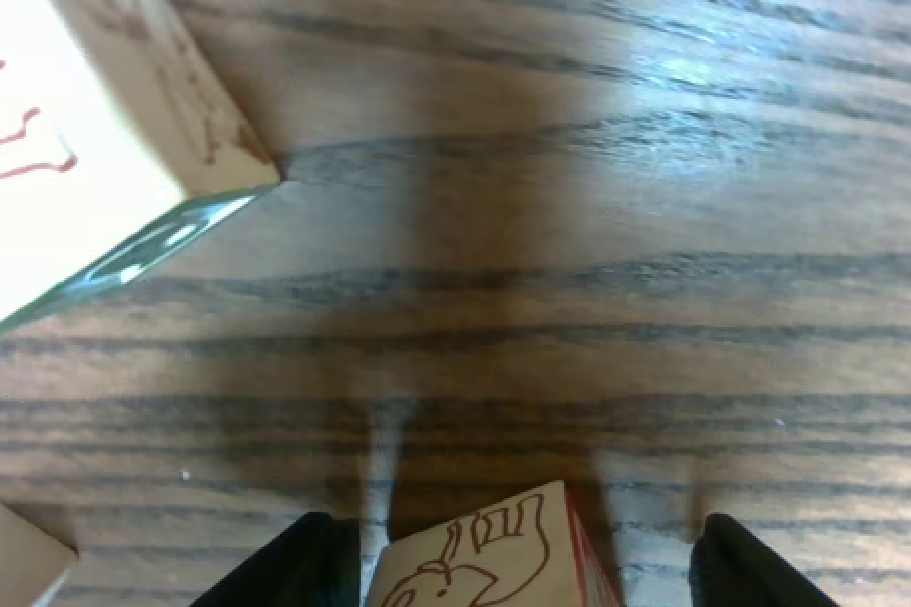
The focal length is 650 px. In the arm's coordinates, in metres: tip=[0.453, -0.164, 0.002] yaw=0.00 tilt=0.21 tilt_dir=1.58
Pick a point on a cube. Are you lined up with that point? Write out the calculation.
Cube: at (68, 153)
Where the gripper would land: (497, 550)
Gap right in the picture ≈ -0.039 m
Gap up in the picture ≈ 0.056 m
Picture right, in the arm's axes = (cos(yaw), sin(yaw)) = (cos(0.00), sin(0.00)) = (1.000, 0.000)
Picture up, in the arm's axes = (-sin(yaw), cos(yaw)) = (0.000, 1.000)
Move = gap right × picture right + gap up × picture up = -0.039 × (1.000, 0.000) + 0.056 × (0.000, 1.000) = (-0.039, 0.056) m
New position = tip + move = (0.453, -0.164) + (-0.039, 0.056) = (0.414, -0.108) m
Length of the move = √((-0.039)² + 0.056²) = 0.068 m
Lined up (within 0.02 m)? 0.068 ≥ 0.02, so no
